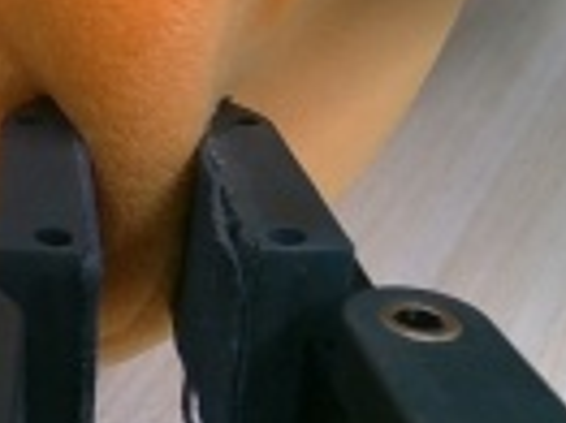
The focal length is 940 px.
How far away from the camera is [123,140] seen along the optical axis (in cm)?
9.6

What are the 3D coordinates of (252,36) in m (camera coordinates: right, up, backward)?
(-0.004, 0.022, -0.117)

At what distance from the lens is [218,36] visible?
0.318ft

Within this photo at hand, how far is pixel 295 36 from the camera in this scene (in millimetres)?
128

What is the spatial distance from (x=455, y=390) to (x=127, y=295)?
0.166 feet

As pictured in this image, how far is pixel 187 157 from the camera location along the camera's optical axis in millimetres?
99

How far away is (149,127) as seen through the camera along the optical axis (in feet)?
0.313

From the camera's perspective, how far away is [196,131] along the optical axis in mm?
99

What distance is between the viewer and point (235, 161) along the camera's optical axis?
9.4 cm

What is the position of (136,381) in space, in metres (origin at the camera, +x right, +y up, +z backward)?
(-0.025, -0.029, -0.159)

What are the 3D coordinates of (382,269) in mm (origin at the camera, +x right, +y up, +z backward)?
(18, -11, -192)

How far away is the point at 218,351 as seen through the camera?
0.281ft

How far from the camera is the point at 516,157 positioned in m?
0.223

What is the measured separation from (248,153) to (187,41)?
13 mm
